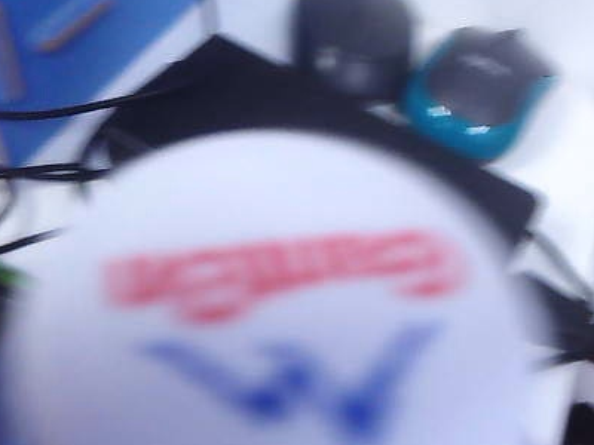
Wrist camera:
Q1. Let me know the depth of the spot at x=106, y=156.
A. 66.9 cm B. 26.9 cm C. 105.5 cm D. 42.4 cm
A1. B

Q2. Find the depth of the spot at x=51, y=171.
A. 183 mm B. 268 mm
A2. B

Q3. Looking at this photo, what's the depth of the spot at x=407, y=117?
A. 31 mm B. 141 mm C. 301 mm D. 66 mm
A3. C

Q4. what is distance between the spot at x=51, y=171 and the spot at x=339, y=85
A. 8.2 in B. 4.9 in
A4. B

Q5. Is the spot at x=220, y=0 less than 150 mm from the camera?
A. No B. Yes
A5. A

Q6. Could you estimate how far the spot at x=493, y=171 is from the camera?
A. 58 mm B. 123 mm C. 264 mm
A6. C

